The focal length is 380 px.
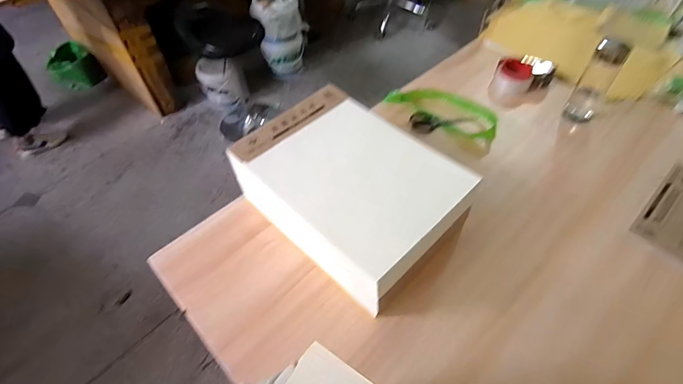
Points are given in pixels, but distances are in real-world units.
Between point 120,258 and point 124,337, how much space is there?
36.1 cm

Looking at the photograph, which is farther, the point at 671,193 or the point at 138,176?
the point at 138,176

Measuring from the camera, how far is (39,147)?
78.03 inches

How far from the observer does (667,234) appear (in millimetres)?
701

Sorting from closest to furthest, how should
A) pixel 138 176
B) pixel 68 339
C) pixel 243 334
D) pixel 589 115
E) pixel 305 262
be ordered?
pixel 243 334 → pixel 305 262 → pixel 589 115 → pixel 68 339 → pixel 138 176

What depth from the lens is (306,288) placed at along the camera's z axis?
0.674m

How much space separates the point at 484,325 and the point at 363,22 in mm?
2314

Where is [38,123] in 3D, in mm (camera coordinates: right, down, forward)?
(-1573, -354, 1959)

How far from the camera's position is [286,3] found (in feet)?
6.620

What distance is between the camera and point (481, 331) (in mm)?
616

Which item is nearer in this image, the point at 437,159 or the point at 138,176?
the point at 437,159

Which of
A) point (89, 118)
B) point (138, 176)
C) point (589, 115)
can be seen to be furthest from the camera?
point (89, 118)

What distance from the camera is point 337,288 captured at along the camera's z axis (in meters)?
0.664

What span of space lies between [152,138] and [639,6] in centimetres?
212.4

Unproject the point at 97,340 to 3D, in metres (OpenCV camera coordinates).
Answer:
(-0.905, 0.553, 1.401)

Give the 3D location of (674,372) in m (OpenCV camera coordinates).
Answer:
(0.490, 0.266, 0.557)

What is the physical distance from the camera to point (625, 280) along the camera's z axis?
0.660 meters

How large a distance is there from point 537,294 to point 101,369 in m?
1.443

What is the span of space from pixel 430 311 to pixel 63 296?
1571mm

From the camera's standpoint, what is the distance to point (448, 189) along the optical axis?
632 millimetres

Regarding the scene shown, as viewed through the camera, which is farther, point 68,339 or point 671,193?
point 68,339

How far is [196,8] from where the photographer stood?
1594 millimetres

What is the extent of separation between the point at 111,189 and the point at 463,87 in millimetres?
1721
